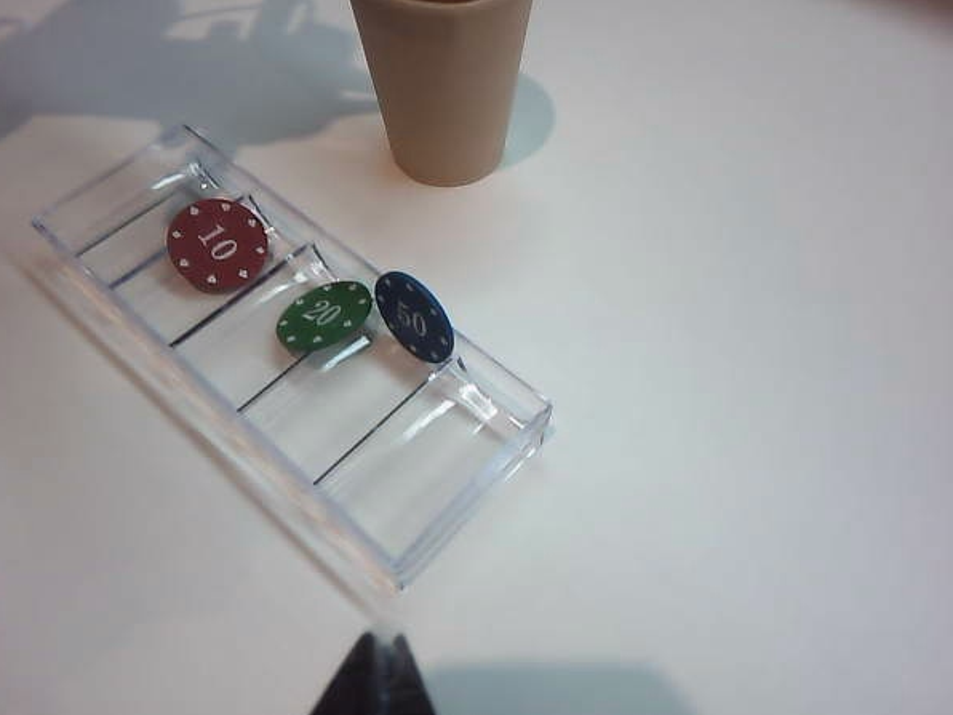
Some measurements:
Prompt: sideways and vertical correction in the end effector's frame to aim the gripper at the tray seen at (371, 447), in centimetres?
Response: left 2.2, then down 8.4

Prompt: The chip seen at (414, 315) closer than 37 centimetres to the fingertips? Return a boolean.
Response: True

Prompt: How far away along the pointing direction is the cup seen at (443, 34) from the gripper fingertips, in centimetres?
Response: 21.6

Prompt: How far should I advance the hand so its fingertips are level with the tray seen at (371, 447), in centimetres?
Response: 14.2

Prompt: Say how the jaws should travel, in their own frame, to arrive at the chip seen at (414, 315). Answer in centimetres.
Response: left 0.7, then down 4.3, then forward 16.6

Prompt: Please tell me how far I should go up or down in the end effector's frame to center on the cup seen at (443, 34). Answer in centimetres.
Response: up 4.3

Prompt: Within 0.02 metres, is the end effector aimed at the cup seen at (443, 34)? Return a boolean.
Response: False

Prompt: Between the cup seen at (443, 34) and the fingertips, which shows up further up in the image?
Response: The cup seen at (443, 34)

